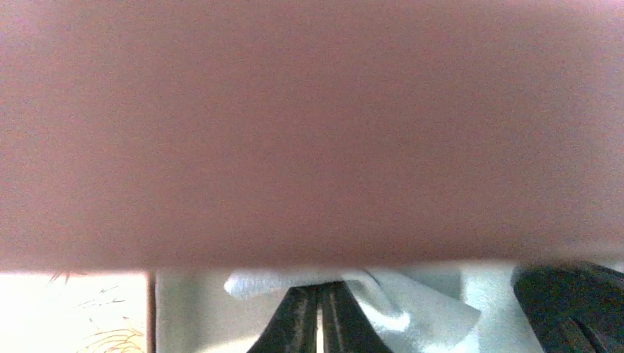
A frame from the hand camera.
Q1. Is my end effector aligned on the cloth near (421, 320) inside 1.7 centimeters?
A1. no

